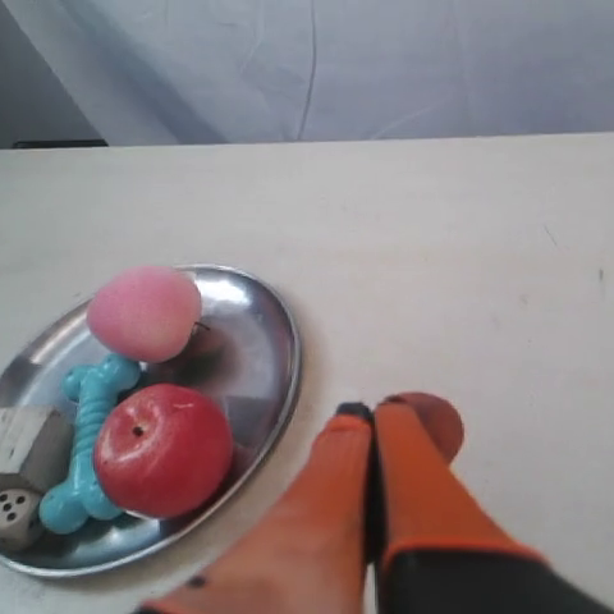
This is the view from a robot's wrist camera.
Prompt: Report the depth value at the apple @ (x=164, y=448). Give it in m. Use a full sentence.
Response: The apple @ (x=164, y=448) lies at roughly 0.369 meters from the camera.

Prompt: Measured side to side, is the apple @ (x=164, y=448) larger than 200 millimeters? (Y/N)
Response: N

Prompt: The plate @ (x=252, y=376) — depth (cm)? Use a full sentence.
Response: The camera sees the plate @ (x=252, y=376) at a depth of 48.6 centimeters.

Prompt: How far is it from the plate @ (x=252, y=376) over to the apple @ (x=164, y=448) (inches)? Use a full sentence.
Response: The Euclidean distance from the plate @ (x=252, y=376) to the apple @ (x=164, y=448) measures 4.8 inches.

